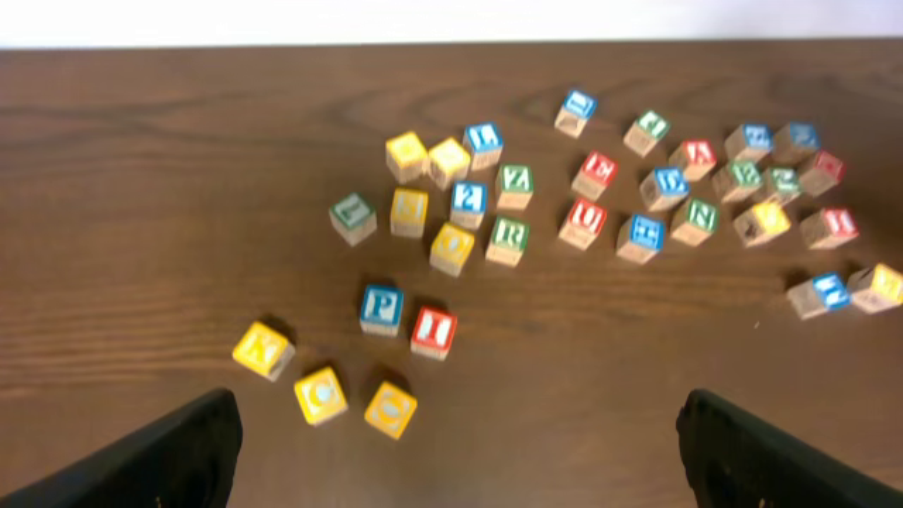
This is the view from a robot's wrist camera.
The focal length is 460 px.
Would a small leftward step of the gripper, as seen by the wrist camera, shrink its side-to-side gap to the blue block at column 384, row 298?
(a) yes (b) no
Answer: (a) yes
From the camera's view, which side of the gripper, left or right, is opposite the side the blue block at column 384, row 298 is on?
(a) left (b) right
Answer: (b) right
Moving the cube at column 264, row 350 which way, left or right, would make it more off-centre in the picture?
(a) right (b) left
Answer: (b) left
